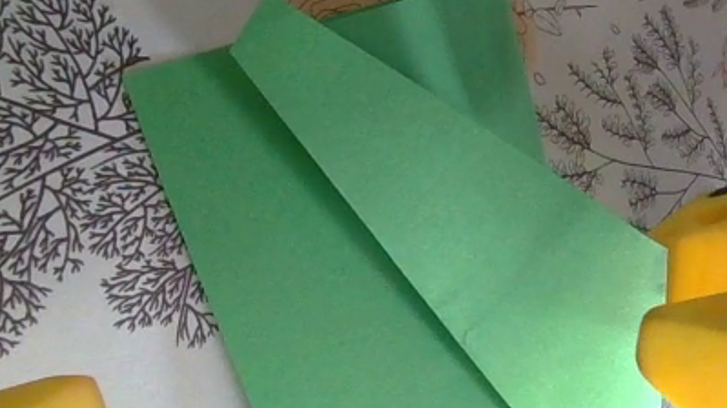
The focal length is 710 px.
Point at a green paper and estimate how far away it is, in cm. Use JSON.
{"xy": [542, 285], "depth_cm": 16.8}
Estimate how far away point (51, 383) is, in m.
0.087
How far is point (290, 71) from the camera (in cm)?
13.5
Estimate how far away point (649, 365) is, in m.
0.150
